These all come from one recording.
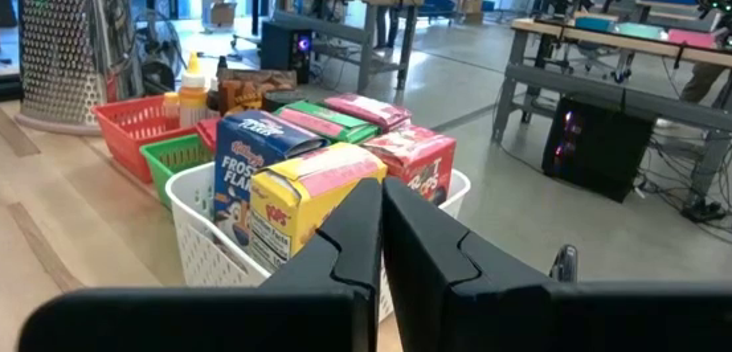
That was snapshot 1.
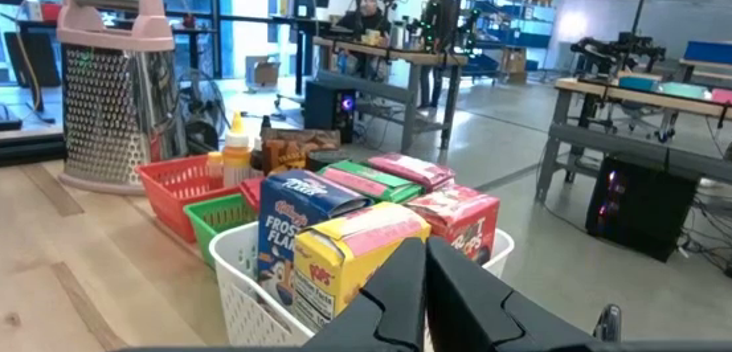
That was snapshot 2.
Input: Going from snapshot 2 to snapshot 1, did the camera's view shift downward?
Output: yes
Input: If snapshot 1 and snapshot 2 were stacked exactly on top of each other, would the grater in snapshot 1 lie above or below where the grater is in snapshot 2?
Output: above
